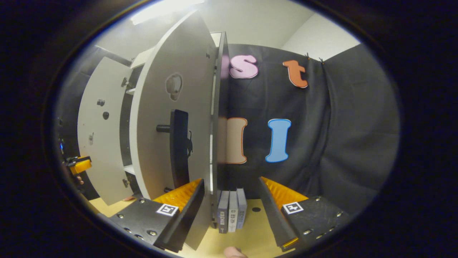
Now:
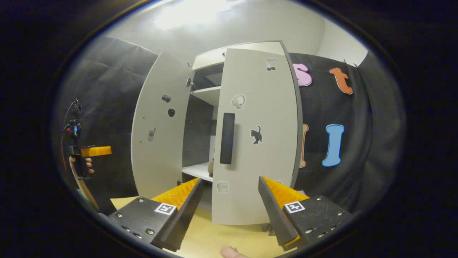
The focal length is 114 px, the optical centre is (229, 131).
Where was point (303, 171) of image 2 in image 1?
[243, 167]
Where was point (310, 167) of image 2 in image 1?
[251, 163]
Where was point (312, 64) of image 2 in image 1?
[264, 56]
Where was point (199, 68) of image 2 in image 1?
[137, 66]
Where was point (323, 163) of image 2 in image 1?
[267, 159]
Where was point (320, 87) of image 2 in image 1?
[267, 80]
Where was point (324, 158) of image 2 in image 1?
[268, 153]
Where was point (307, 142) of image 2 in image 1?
[246, 138]
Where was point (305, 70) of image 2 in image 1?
[253, 62]
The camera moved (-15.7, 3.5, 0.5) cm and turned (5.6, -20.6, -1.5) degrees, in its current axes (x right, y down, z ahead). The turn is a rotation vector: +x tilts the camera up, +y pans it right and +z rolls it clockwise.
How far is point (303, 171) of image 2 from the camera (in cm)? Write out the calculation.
Same point in image 1: (243, 167)
Lens distortion: too large to triangulate
Depth ≈ 59.7 cm
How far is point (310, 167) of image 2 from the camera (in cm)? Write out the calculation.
Same point in image 1: (251, 163)
Lens distortion: too large to triangulate
Depth ≈ 58.1 cm
